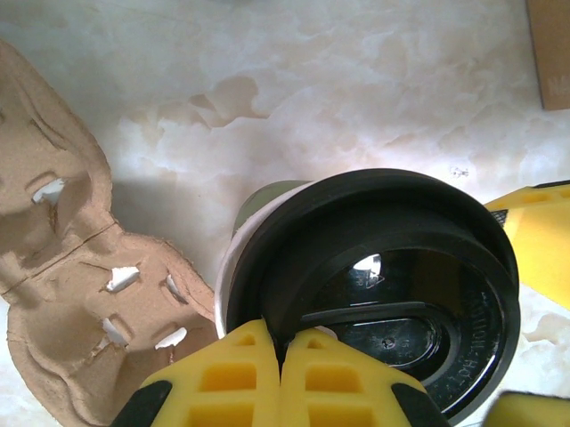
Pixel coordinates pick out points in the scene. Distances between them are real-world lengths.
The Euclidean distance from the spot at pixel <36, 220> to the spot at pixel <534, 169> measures 326 millimetres.
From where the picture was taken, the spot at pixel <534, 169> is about 252 millimetres away.
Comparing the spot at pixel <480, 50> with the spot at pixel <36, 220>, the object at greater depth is the spot at pixel <480, 50>.
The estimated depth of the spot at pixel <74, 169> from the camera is 197 millimetres.
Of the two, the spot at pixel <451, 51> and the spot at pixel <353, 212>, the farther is the spot at pixel <451, 51>.
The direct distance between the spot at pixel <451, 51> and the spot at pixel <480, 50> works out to 21 millimetres.
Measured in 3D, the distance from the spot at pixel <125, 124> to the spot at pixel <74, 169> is 38 millimetres.
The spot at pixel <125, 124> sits 200 millimetres from the camera.
